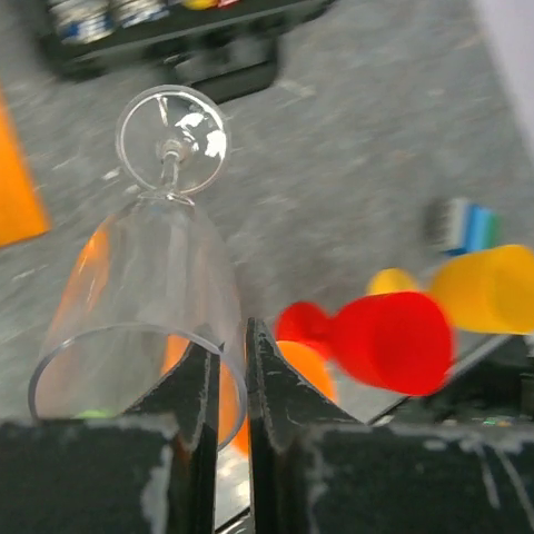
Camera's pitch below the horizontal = 63°
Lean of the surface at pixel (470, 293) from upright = 9°
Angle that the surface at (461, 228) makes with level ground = 1°
